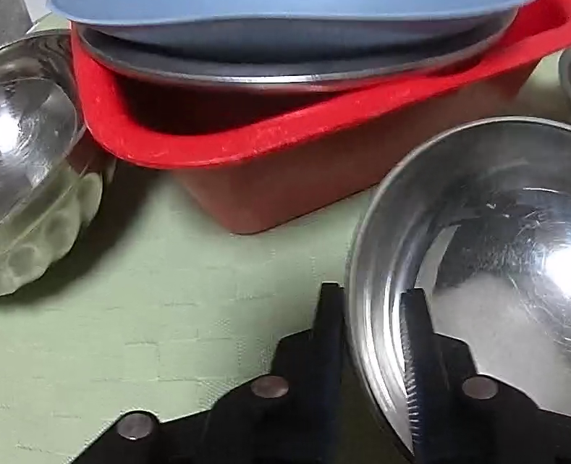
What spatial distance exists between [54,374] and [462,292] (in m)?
0.159

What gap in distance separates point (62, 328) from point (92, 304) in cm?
1.8

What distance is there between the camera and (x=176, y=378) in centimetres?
15.9

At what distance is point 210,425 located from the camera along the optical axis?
71 mm

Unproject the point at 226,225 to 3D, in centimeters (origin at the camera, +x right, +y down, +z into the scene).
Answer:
(-2.4, -0.2, 18.7)

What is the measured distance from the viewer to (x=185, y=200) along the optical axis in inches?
8.14

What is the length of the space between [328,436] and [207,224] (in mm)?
139

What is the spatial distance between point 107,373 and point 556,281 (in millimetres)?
169

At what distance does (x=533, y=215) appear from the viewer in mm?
139

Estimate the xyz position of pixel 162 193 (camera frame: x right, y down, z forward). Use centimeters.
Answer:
(-5.9, -1.7, 21.0)

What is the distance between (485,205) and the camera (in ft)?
0.457

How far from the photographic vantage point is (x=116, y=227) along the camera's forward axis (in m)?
0.201

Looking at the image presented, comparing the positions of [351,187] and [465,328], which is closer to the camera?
[465,328]

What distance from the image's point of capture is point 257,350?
0.163 metres

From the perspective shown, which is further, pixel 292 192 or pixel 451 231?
pixel 292 192

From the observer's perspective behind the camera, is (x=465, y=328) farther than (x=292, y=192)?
No

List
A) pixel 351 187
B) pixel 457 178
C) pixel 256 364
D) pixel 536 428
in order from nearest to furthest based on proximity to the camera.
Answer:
pixel 536 428
pixel 457 178
pixel 256 364
pixel 351 187

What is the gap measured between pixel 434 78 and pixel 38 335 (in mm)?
188

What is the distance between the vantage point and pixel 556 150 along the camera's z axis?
0.421 feet

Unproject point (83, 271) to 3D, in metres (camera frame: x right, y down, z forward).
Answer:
(-0.091, 0.019, 0.188)

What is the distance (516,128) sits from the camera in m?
0.126

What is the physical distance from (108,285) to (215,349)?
5.7 centimetres

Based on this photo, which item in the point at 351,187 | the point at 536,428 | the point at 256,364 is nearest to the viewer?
the point at 536,428
